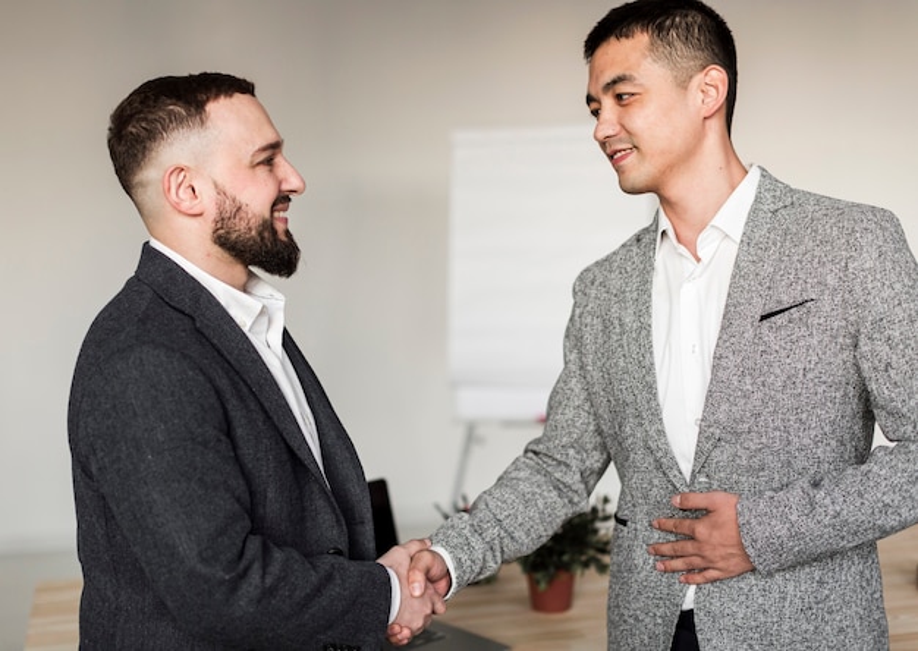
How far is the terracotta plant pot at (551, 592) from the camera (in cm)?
277.0
